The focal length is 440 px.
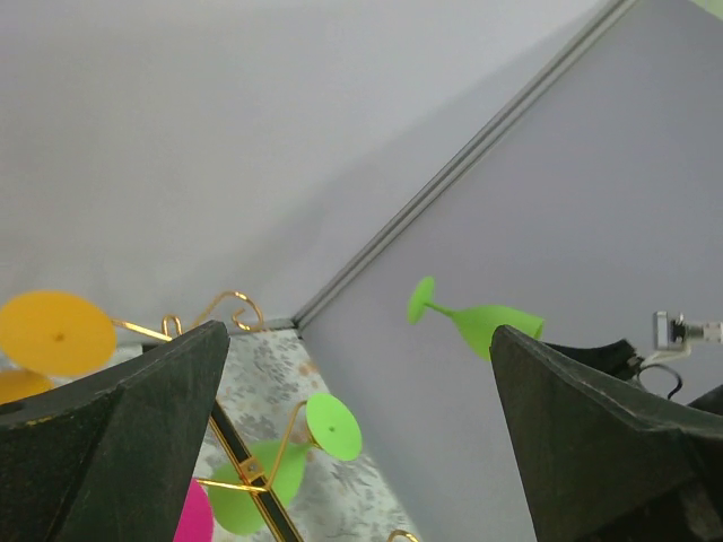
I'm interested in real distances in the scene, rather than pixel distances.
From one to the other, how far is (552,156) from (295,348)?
0.647 meters

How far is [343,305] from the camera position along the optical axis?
1020mm

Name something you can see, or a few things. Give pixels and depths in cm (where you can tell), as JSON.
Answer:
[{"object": "rack", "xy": [251, 474], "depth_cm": 34.7}, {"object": "hanging green glass", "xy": [284, 475]}, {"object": "green wine glass", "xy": [480, 323]}, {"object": "orange foot disc", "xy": [55, 332], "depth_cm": 30.9}]

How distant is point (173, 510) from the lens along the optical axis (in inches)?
4.36

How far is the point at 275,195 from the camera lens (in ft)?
2.118

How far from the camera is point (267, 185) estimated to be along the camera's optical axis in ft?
2.022

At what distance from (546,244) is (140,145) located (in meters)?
0.668

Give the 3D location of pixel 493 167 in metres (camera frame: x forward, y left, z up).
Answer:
(0.851, -0.250, 0.212)

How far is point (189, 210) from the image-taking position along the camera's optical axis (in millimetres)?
566

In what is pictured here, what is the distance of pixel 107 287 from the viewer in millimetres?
594

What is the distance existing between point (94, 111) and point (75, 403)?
1.339ft

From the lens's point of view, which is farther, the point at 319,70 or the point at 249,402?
the point at 249,402

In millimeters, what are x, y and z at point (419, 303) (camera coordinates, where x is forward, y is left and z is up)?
(624, -78, -37)

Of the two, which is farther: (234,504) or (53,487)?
(234,504)

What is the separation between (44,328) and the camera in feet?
1.000

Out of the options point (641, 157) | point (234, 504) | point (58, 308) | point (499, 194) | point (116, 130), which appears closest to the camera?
point (58, 308)

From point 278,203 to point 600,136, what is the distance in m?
0.564

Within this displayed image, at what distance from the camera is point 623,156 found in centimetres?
73.9
